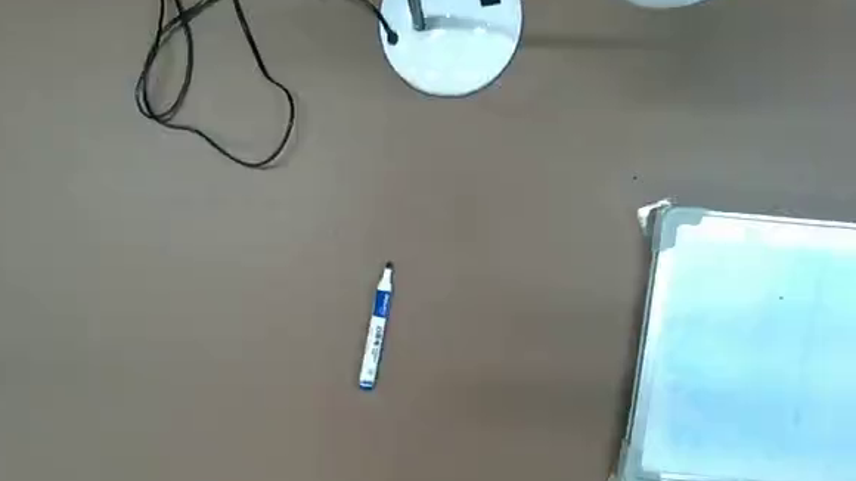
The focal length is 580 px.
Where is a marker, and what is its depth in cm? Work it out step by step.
Pixel: (385, 288)
Edges: (365, 388), (389, 263)
Size in the image = √((389 − 365)² + (388 − 263)²) = 127 px
Physical size ≈ 13.3 cm
Distance from the camera = focal length × physical size / size in the image = 580 × 13.3 / 127 = 60.7 cm
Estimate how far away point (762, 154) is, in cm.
57.2
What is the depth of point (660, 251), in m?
0.58
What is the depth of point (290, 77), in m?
0.58
